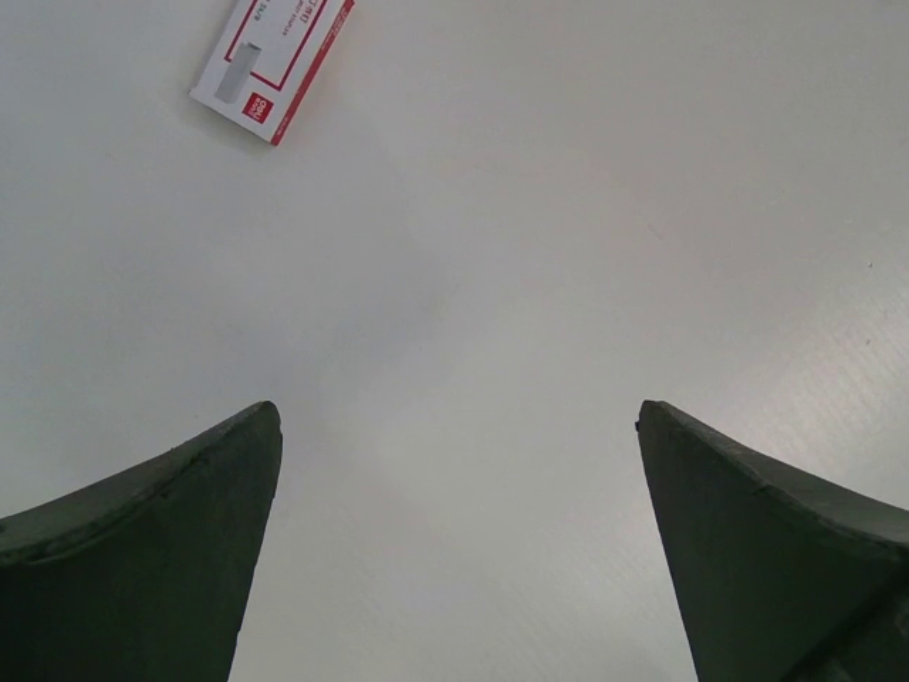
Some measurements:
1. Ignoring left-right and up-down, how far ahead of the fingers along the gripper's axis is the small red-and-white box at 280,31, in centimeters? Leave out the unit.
17.7
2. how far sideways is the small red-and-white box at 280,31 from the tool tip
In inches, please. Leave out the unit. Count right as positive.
-2.9
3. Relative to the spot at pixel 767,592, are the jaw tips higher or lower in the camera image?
higher
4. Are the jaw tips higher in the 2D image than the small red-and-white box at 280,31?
no
